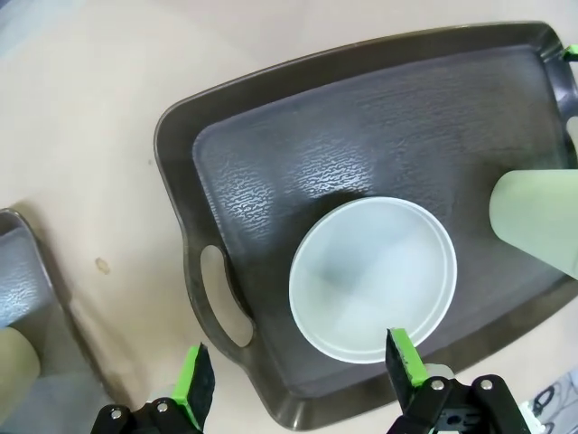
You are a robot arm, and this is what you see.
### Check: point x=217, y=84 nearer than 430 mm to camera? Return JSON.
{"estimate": true}

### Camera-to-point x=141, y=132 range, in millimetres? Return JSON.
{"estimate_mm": 218}

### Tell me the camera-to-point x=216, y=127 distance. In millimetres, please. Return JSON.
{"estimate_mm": 224}

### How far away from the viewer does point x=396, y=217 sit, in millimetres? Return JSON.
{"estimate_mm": 219}

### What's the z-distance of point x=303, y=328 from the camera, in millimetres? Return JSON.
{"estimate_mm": 208}

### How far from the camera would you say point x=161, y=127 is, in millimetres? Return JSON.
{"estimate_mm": 199}

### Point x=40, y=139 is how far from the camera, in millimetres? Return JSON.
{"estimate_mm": 206}

